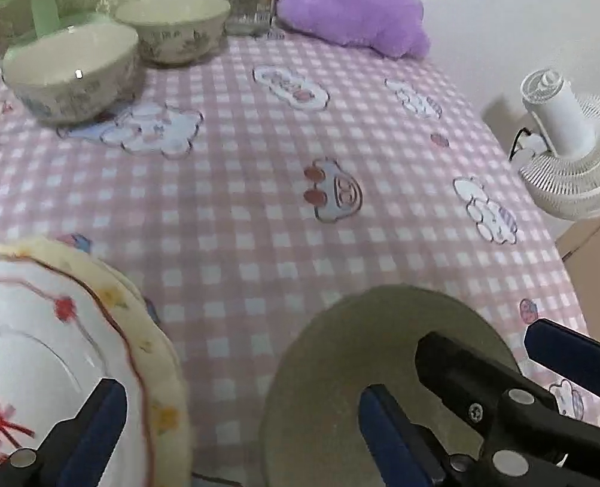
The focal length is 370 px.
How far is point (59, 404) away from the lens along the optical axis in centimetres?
13.2

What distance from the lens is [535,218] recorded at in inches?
13.36

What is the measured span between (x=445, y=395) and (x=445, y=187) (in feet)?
0.868

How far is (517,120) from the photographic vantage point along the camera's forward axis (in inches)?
28.74

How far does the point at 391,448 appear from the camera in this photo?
3.33 inches

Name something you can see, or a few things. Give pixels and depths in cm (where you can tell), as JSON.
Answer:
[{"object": "purple plush toy", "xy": [350, 11], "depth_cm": 42.7}, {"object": "pink checked cloth", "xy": [237, 205], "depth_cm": 25.7}, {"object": "white fan", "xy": [578, 151]}, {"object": "yellow-rimmed plate", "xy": [165, 390], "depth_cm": 13.6}]

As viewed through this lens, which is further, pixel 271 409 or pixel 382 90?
pixel 382 90

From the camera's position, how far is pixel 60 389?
0.136 m

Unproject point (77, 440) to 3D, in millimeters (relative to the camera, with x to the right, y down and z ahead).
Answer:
(-53, 48, 68)

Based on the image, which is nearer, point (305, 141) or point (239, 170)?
point (239, 170)

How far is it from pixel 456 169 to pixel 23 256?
1.214 feet

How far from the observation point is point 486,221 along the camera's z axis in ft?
1.022

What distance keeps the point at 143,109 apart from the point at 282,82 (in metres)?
0.150

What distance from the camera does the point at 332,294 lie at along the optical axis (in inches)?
9.10

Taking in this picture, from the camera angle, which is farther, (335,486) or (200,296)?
(200,296)

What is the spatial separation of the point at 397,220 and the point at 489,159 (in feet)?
0.627

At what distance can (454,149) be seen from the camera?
1.207 feet

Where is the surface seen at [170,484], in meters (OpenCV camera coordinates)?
(-0.048, 0.093, 0.113)
